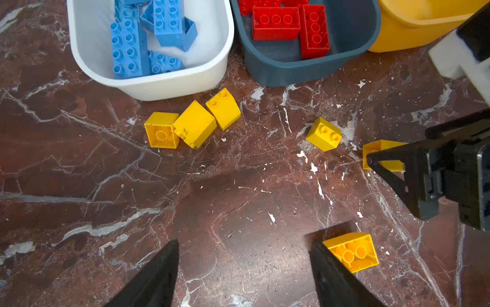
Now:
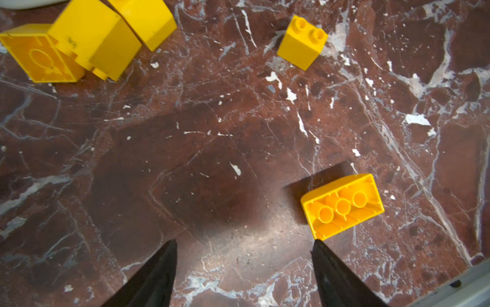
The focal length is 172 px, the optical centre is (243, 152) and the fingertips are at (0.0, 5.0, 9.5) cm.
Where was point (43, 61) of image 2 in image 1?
[161, 136]
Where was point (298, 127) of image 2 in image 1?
[318, 191]
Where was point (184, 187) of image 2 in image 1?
[235, 226]
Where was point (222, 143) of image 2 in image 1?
[264, 198]
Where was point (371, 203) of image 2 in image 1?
[369, 256]
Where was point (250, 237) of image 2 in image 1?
[278, 270]
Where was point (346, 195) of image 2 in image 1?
[351, 248]
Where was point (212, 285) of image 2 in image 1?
[247, 304]
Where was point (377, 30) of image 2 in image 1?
[377, 127]
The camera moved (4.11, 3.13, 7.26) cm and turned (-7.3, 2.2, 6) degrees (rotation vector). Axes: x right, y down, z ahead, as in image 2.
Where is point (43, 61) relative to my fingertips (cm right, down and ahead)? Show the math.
In image 1: (161, 136)
Lens distortion: small
With the camera's turn undone = (161, 136) rotated by (7.3, -2.2, -6) degrees = (149, 122)
Parallax in x = 149 - 43 = 106 px
Pixels from centre = 149 - 243 = -94 px
Depth = (focal length × move right - pixels from centre × move ahead) / parallax = (172 × 4.11 - (-94) × 7.26) / 106 = (706.92 - (-682.44)) / 106 = 1389.36 / 106 = 13.1 cm
Right of the camera ≈ -15.3 cm
Down from the camera ≈ -6.5 cm
From the fingertips = (right, down, depth) - fingertips = (-15.3, -6.5, 13.1) - (0.0, 5.0, 9.5) = (-15.3, -11.5, 3.6) cm
If I closed now, would that point be between the fingertips? no
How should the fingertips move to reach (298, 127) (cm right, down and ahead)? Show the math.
In image 1: (318, 191)
Lens distortion: small, but non-square pixels can throw off triangulation
Depth by eye ≈ 16.3 cm
Right of the camera ≈ 5.3 cm
Down from the camera ≈ -2.2 cm
From the fingertips = (right, down, depth) - fingertips = (5.3, -2.2, 16.3) - (0.0, 5.0, 9.5) = (5.3, -7.2, 6.8) cm
If I closed now, would that point be between the fingertips? no
